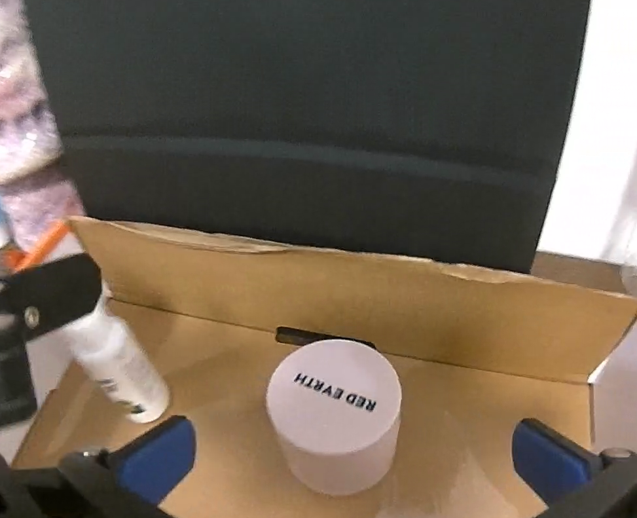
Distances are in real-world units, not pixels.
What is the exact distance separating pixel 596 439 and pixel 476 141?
16.2 cm

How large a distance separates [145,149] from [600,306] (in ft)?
0.755

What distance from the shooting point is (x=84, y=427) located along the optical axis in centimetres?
24.4

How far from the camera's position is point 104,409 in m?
0.252

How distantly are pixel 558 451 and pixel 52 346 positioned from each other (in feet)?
0.901

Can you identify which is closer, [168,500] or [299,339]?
[168,500]

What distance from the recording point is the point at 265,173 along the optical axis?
21.4cm

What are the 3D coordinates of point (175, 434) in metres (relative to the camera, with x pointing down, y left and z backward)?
(0.043, 0.037, -0.113)

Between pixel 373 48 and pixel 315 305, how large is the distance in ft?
0.454

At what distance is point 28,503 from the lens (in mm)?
61

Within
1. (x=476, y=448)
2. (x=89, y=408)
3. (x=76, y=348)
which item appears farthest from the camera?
(x=89, y=408)

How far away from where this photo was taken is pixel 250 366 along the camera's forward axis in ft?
0.878

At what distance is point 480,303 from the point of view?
0.718 ft

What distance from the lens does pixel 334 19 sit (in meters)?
0.159

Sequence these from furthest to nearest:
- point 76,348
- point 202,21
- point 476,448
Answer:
point 476,448 > point 76,348 > point 202,21

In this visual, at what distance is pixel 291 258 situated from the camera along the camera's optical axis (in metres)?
0.238

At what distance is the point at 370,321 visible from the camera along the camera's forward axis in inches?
9.89

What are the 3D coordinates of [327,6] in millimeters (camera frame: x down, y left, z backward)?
(-90, -2, -157)

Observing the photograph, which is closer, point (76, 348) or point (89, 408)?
point (76, 348)

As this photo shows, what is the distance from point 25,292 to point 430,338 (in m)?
0.195

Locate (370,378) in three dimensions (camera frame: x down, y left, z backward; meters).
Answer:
(0.049, -0.021, -0.195)

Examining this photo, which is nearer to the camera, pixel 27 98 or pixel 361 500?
pixel 361 500

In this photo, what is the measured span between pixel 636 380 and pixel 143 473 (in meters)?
0.203
